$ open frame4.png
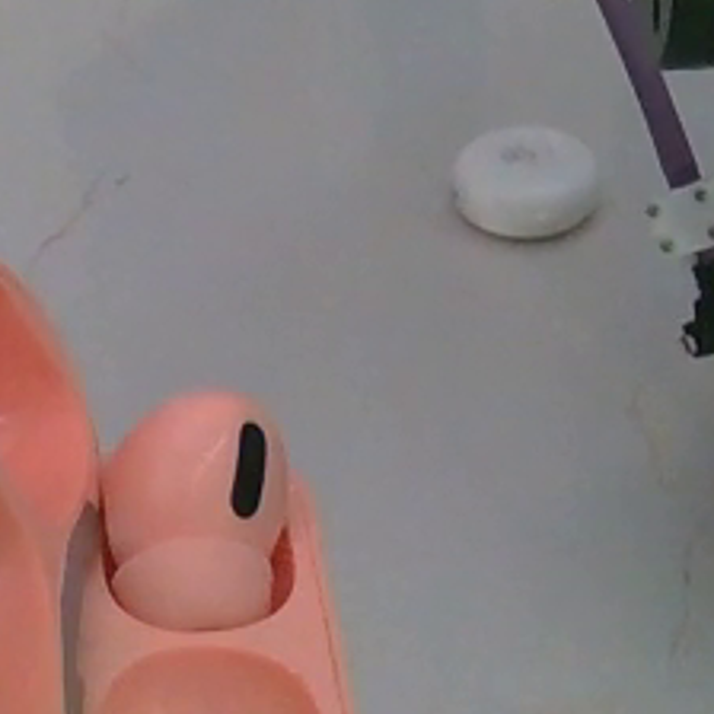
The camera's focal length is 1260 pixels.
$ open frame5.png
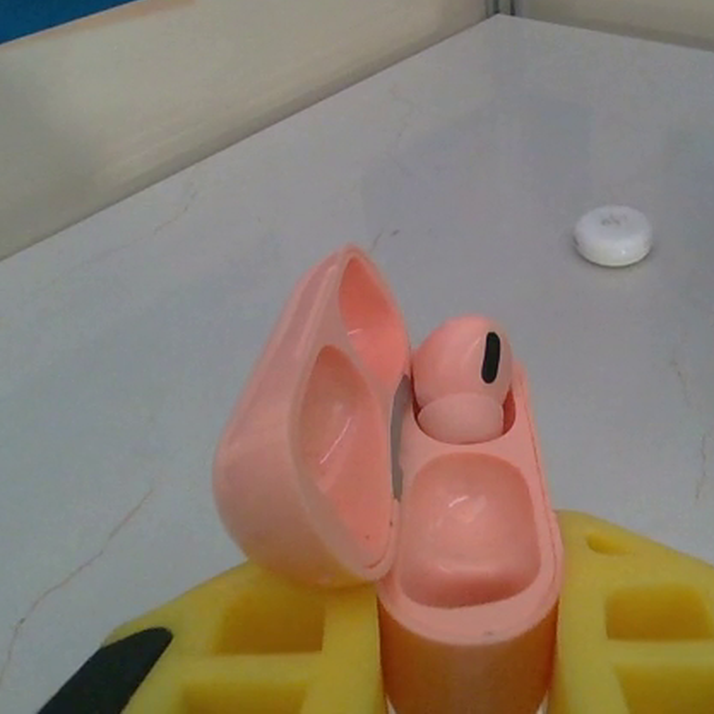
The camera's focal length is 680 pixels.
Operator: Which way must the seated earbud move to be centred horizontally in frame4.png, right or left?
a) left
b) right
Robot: b)
